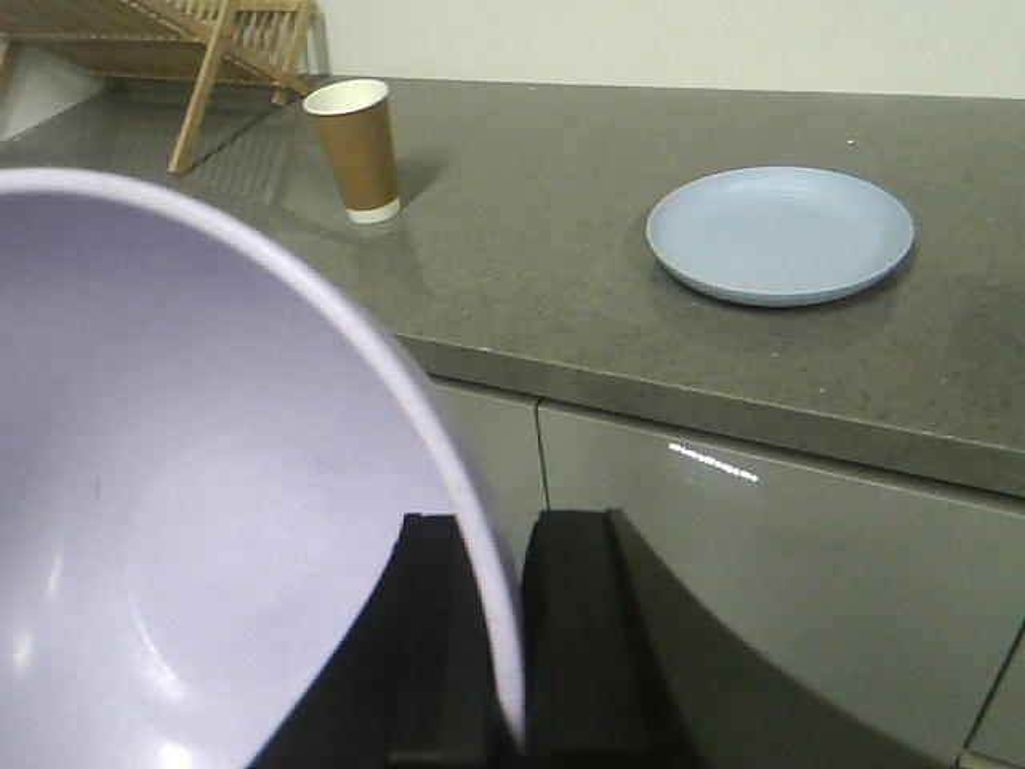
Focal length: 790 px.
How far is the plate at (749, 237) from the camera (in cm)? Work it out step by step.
Actual size ≈ 21.9 cm
Opposite edges: (647, 237), (912, 237)
Size in the image = 912 - 647 = 265 px
Distance = focal length · actual size / size in the image = 790 · 21.9 / 265 = 65.3 cm
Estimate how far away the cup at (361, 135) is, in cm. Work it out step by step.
Actual size ≈ 14.5 cm
Opposite edges: (339, 82), (394, 214)
Size in the image = √((394 - 339)² + (214 - 82)²) = 143 px
Distance = focal length · actual size / size in the image = 790 · 14.5 / 143 = 80.1 cm
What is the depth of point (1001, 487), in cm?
53.6
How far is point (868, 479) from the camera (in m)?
0.586
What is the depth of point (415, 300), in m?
0.738
